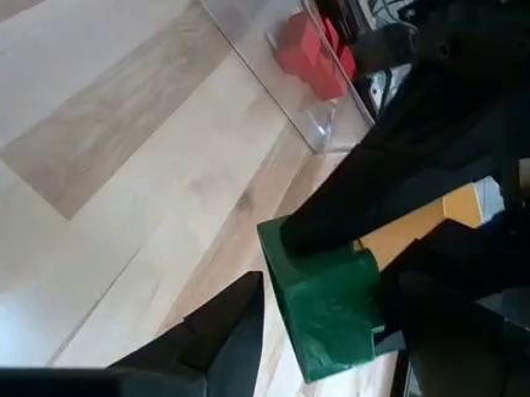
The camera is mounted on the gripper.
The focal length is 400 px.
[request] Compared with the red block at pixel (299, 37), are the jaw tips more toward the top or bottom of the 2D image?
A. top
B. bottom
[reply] B.
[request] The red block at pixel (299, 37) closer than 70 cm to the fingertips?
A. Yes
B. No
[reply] A.
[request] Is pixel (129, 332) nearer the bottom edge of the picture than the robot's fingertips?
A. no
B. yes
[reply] B.
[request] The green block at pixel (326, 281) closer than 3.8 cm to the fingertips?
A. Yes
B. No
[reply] A.
